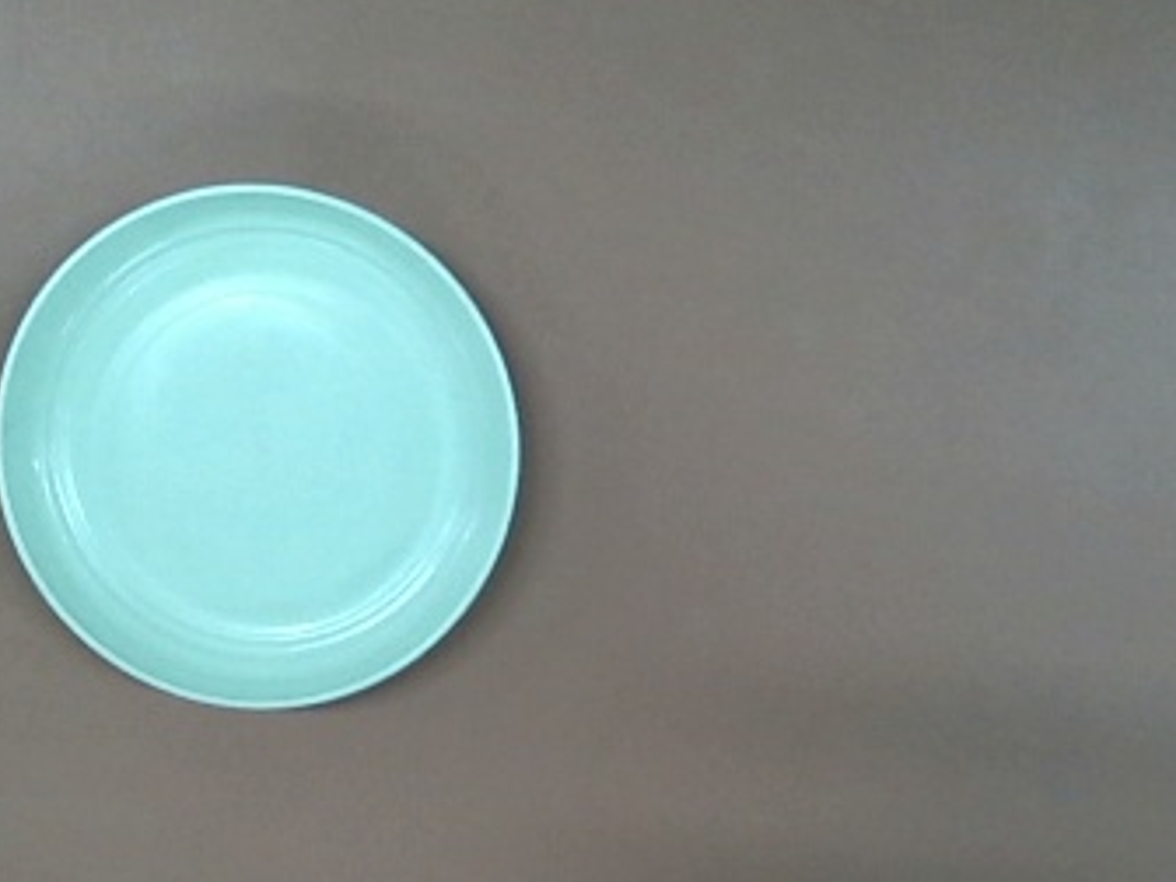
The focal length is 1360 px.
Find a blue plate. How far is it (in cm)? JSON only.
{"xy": [257, 411], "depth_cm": 52.9}
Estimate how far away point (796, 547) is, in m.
0.538
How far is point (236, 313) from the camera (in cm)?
52.2
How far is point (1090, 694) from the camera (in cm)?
54.4
